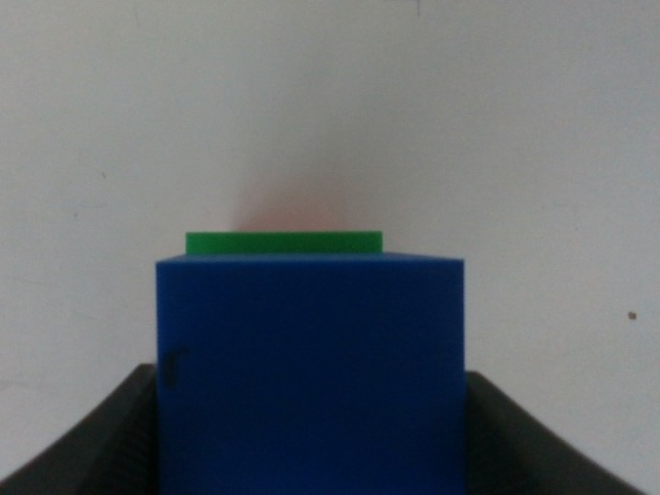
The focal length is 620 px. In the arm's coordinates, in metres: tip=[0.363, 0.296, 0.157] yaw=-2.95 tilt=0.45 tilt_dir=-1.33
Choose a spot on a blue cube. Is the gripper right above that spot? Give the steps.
Blue cube: pixel (310, 371)
Where the gripper would land: (300, 418)
Gap right in the image ≈ 0.002 m
Gap up in the image ≈ 0.010 m
Image right, in the arm's axes = (cos(yaw), sin(yaw)) = (cos(-2.95), sin(-2.95)) = (-0.982, -0.190)
Image up, in the arm's axes = (-sin(yaw), cos(yaw)) = (0.190, -0.982)
Move = gap right * image right + gap up * image up = 0.002 * (-0.982, -0.190) + 0.010 * (0.190, -0.982) = (0.000, -0.010) m
New position = tip + move = (0.363, 0.296) + (0.000, -0.010) = (0.363, 0.286) m
Distance to move = sqrt(0.000^2 + (-0.010)^2) = 0.010 m
Lined up (within 0.02 m)? 0.010 < 0.02, so yes
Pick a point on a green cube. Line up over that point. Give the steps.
Green cube: pixel (282, 242)
Where the gripper would land: (300, 418)
Gap right in the image ≈ -0.004 m
Gap up in the image ≈ 0.048 m
Image right, in the arm's axes = (cos(yaw), sin(yaw)) = (cos(-2.95), sin(-2.95)) = (-0.982, -0.190)
Image up, in the arm's axes = (-sin(yaw), cos(yaw)) = (0.190, -0.982)
Move = gap right * image right + gap up * image up = -0.004 * (-0.982, -0.190) + 0.048 * (0.190, -0.982) = (0.013, -0.046) m
New position = tip + move = (0.363, 0.296) + (0.013, -0.046) = (0.376, 0.250) m
Distance to move = sqrt(0.013^2 + (-0.046)^2) = 0.048 m
Lined up before the move (within 0.02 m)? 0.048 >= 0.02, so no
